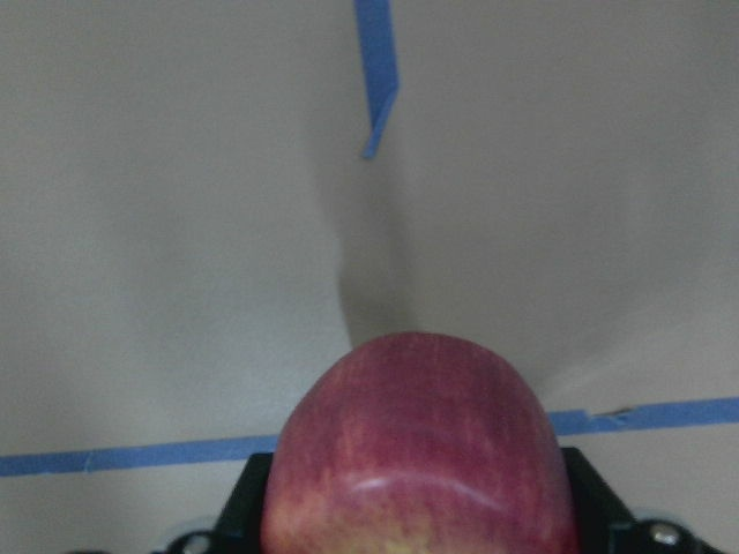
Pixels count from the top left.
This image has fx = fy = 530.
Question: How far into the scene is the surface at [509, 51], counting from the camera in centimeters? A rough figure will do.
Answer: about 15 centimetres

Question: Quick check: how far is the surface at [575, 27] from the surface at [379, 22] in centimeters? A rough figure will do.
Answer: about 5 centimetres

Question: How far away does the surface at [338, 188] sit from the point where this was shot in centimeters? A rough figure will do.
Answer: about 16 centimetres

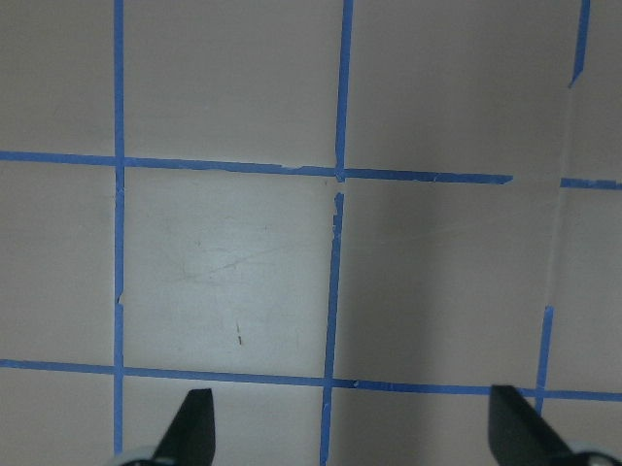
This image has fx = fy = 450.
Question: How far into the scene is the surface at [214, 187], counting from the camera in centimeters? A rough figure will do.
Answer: about 49 centimetres

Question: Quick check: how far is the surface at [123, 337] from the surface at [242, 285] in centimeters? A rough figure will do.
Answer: about 15 centimetres

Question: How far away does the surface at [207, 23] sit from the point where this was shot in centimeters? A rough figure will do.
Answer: about 46 centimetres

